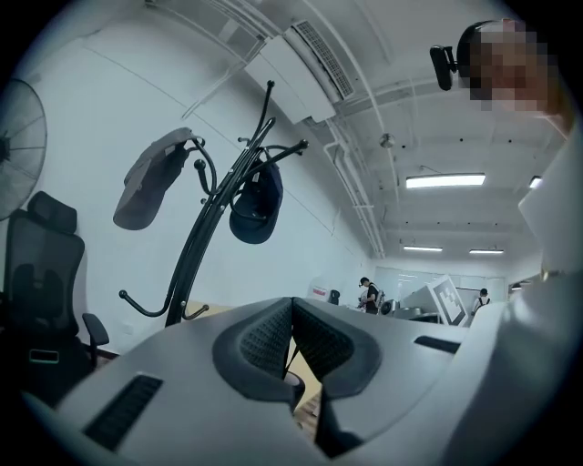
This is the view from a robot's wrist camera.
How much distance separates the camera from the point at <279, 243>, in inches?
64.2 in

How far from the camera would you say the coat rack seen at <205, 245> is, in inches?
12.0 in

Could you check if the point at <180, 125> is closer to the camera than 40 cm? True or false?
false

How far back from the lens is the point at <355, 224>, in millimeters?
3361 mm

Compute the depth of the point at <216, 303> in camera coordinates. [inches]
43.0 in

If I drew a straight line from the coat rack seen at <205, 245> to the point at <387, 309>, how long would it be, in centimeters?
38.8 cm

